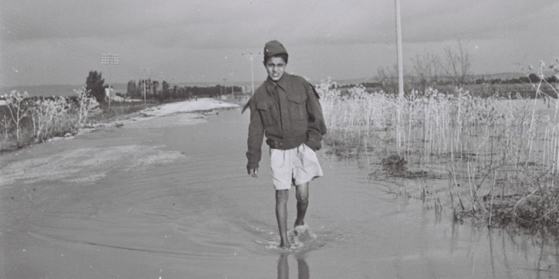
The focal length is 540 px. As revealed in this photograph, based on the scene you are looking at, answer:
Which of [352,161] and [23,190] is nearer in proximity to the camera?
[23,190]

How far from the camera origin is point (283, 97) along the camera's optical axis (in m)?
4.98

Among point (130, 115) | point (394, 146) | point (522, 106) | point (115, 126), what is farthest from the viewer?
point (130, 115)

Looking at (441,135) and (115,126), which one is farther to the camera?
(115,126)

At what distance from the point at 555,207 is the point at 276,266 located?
114 inches

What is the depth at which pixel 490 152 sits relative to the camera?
12164 millimetres

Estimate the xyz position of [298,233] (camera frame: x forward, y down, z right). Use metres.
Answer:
(5.50, 0.95, 0.19)

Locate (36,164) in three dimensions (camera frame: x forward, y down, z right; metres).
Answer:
(11.98, 0.54, -5.36)

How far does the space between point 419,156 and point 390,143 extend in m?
3.29

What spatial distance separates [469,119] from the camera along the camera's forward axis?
1853cm

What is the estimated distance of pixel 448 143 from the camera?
14.6m

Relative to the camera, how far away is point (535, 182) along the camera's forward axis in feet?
21.0

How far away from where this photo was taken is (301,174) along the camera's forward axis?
5.24 meters

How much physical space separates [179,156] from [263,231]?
7.72 m

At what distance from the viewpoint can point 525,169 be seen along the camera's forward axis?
613 cm

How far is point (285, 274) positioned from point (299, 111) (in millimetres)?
1538

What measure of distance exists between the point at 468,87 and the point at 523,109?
15683 mm

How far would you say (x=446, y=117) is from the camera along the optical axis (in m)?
15.4

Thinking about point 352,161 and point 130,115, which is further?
point 130,115

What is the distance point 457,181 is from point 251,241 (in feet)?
13.7

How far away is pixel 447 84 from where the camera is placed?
2669cm

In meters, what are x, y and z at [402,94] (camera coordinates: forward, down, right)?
(19.31, -1.62, 4.39)

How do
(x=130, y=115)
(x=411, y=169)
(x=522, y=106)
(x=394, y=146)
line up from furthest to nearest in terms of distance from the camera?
(x=130, y=115) → (x=394, y=146) → (x=411, y=169) → (x=522, y=106)
